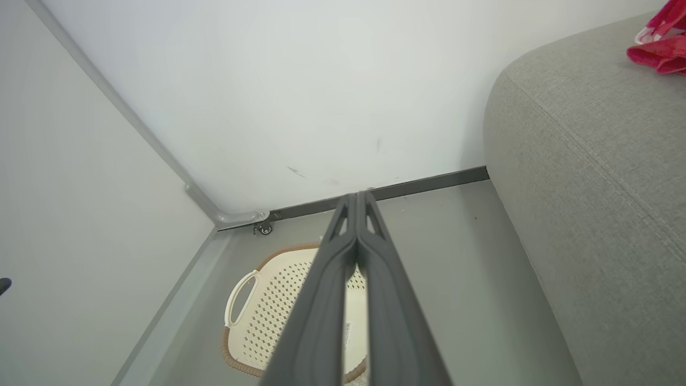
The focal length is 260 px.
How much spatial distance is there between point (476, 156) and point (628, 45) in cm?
36.6

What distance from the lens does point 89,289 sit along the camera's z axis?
53.8 cm

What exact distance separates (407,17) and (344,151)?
1.063ft

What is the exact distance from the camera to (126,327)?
23.04 inches

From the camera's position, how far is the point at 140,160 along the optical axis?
2.240 ft

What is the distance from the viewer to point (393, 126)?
623 millimetres

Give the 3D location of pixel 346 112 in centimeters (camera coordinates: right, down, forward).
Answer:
(0.9, -18.4, 61.4)

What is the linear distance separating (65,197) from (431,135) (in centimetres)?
80.0

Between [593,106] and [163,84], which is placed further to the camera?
[163,84]

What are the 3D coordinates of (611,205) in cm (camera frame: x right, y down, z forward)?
(22.2, 1.0, 21.0)

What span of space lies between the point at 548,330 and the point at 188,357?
0.76 metres

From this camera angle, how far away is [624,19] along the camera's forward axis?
372 millimetres

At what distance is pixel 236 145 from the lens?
72.3 cm

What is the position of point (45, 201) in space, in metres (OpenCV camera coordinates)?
(-0.584, 0.018, 0.493)

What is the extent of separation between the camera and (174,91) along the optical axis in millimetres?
636

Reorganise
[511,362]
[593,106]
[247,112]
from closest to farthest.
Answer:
1. [593,106]
2. [511,362]
3. [247,112]

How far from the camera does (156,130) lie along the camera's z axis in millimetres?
721

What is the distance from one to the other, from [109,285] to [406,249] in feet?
2.22

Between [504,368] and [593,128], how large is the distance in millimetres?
369

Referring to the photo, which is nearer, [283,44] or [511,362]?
[511,362]

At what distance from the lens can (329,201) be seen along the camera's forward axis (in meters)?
0.82

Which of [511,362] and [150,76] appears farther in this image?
[150,76]

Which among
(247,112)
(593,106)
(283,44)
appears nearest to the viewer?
(593,106)
